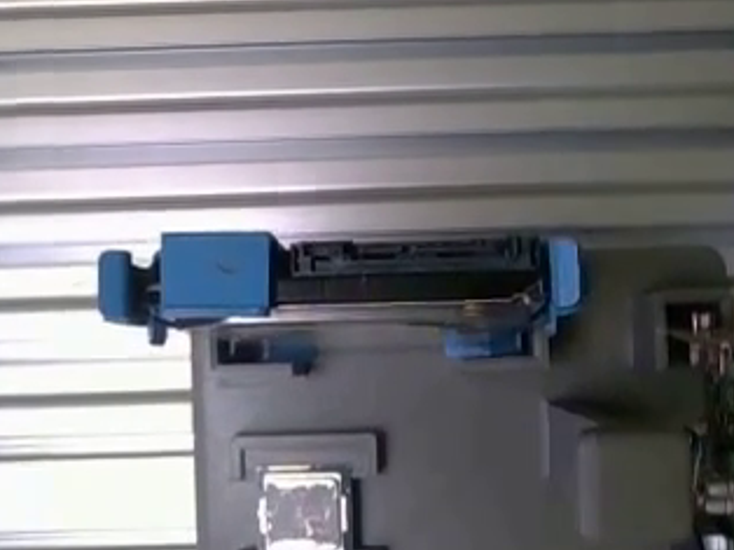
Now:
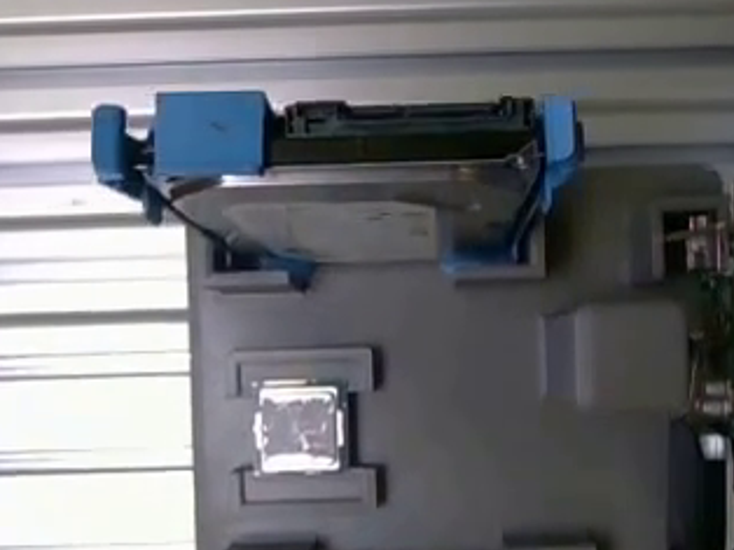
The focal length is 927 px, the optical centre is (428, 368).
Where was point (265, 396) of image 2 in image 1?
[269, 482]
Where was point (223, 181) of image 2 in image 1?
[228, 319]
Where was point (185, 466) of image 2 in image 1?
[189, 546]
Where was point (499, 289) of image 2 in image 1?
[502, 377]
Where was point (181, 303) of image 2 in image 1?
[185, 383]
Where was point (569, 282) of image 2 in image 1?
[572, 365]
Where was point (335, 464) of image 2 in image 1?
out of view
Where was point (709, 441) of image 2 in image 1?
[712, 541]
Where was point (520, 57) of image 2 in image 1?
[523, 138]
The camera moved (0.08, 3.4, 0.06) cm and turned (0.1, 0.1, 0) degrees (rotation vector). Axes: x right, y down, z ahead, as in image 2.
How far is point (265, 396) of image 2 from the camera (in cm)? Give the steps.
Match in image 1: (269, 482)
Lens distortion: small
Corrected for the turn = (269, 482) rotated by (-0.1, -0.1, 0) degrees = (267, 484)
Parallax in y = 484 - 396 = 88 px
Pixels from centre = 484 - 368 = 116 px
Depth = (focal length * move down - pixels from centre * move ahead) / parallax = (927 * 3.4 - 116 * 0.06) / 88 = (3151.8 - 6.96) / 88 = 3144.84 / 88 = 35.7 cm
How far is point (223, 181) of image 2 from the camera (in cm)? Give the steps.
Match in image 1: (228, 319)
Lens distortion: small
Corrected for the turn = (228, 319) rotated by (-0.1, -0.1, 0) degrees = (226, 321)
Parallax in y = 321 - 181 = 140 px
Pixels from centre = 321 - 368 = -47 px
Depth = (focal length * move down - pixels from centre * move ahead) / parallax = (927 * 3.4 - (-47) * 0.06) / 140 = (3151.8 - (-2.82)) / 140 = 3154.62 / 140 = 22.5 cm
